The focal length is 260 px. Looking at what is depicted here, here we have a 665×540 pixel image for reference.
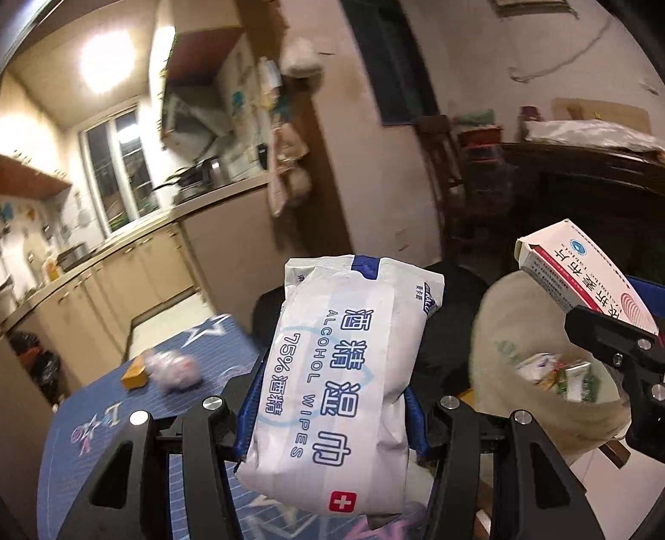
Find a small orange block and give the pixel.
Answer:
[134, 372]

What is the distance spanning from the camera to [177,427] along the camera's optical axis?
0.203 feet

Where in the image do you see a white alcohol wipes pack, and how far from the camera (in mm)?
[347,376], 78 mm

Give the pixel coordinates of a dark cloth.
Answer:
(450, 317)

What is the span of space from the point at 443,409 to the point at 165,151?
3160 mm

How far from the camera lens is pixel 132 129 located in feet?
6.502

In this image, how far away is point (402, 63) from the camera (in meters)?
1.327

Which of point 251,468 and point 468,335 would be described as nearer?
point 251,468

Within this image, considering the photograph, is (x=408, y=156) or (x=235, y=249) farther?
(x=408, y=156)

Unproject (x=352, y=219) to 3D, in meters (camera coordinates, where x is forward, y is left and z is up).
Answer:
(1.048, -0.083, 0.204)

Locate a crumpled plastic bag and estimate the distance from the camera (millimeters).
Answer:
(177,368), 311 millimeters

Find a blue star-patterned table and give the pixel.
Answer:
(96, 419)

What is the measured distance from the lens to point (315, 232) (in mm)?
1147

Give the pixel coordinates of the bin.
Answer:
(501, 334)

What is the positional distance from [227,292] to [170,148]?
227.2 centimetres

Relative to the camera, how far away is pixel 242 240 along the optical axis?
3.535 feet

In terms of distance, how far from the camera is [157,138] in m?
2.129

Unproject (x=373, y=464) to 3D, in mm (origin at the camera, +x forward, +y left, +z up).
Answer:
(60, -12, -56)

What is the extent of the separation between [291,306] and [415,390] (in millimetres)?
60

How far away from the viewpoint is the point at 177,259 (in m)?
2.172

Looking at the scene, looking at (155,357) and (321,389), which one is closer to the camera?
(321,389)

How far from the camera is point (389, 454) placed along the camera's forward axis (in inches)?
2.53

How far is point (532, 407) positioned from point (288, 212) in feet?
3.812
